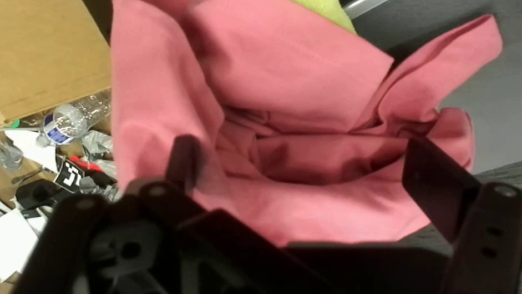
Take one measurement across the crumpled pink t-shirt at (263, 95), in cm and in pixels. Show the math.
True size ≈ 17.7 cm
Endpoints: (110, 51), (474, 156)
Apparent size = √((474 - 110)² + (156 - 51)²) = 379 px
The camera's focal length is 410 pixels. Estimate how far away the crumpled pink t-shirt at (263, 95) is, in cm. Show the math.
Depth = focal length × true size / apparent size = 410 × 17.7 / 379 = 19.1 cm
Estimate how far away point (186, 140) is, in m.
0.15
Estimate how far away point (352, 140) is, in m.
0.21
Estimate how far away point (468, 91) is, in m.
0.75
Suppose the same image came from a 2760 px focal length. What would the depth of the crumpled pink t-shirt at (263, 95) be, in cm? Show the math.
Depth = focal length × true size / apparent size = 2760 × 17.7 / 379 = 128.9 cm
